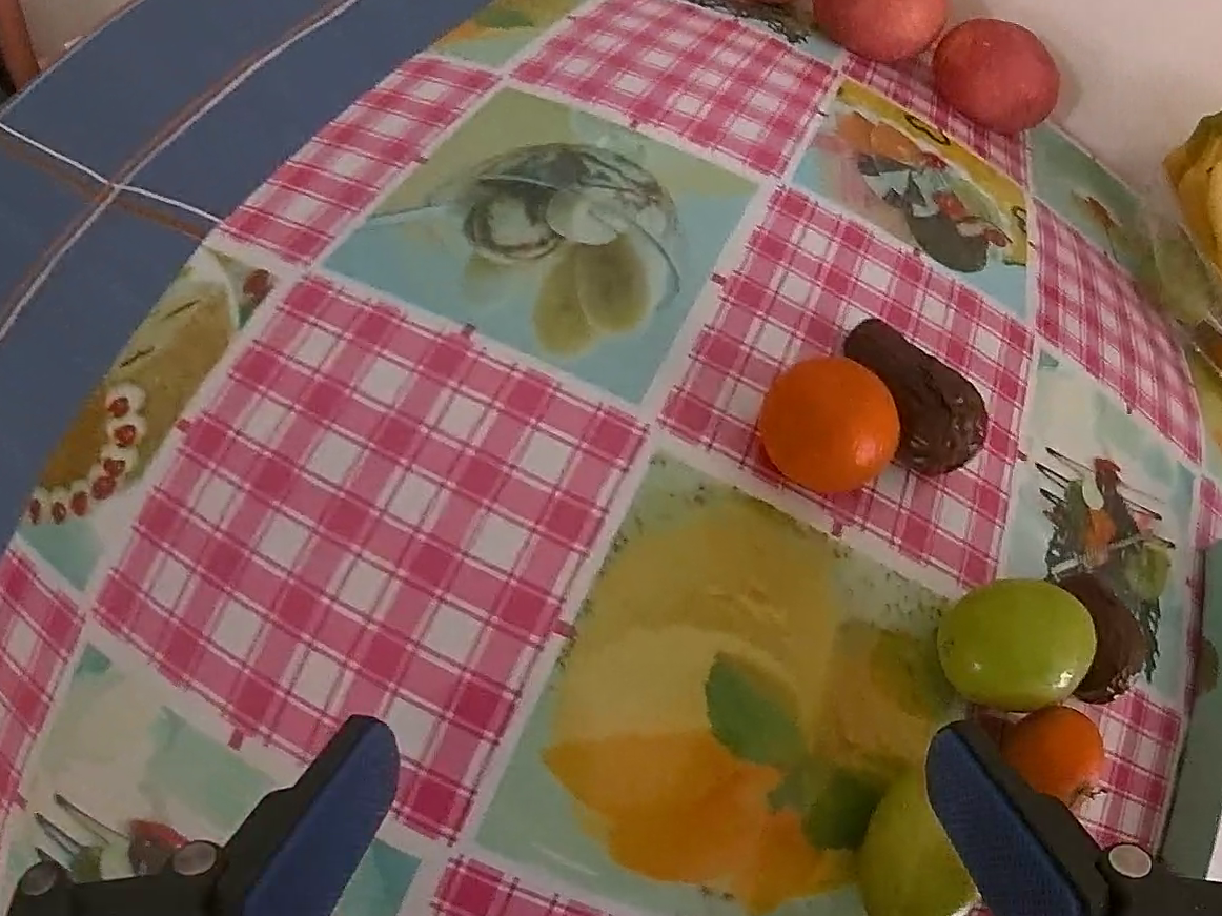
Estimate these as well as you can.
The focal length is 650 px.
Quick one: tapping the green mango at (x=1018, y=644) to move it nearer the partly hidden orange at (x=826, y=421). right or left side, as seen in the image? right
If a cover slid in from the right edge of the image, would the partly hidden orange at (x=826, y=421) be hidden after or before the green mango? after
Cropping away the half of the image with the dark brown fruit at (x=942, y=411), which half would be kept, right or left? left
